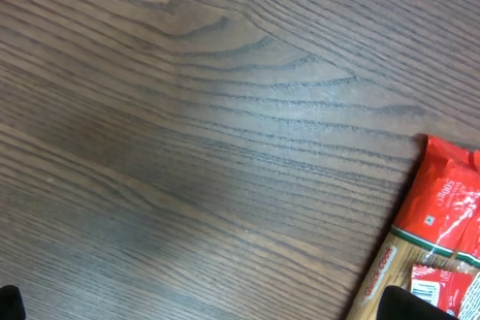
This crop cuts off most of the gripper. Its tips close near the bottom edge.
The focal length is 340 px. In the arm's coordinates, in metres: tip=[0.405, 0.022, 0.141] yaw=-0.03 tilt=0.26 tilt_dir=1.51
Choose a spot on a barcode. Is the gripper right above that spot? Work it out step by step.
Barcode: at (424, 288)
Where the gripper would land: (192, 194)
Gap right in the picture ≈ 0.150 m
Gap up in the picture ≈ -0.054 m
Picture right, in the arm's axes = (cos(yaw), sin(yaw)) = (cos(-0.03), sin(-0.03)) = (1.000, -0.030)
Picture up, in the arm's axes = (-sin(yaw), cos(yaw)) = (0.030, 1.000)
Move = gap right × picture right + gap up × picture up = 0.150 × (1.000, -0.030) + (-0.054) × (0.030, 1.000) = (0.148, -0.058) m
Target = tip + move = (0.405, 0.022) + (0.148, -0.058) = (0.553, -0.036) m
Distance to move = √(0.148² + (-0.058)²) = 0.159 m
Lined up (within 0.02 m)? 0.159 ≥ 0.02, so no
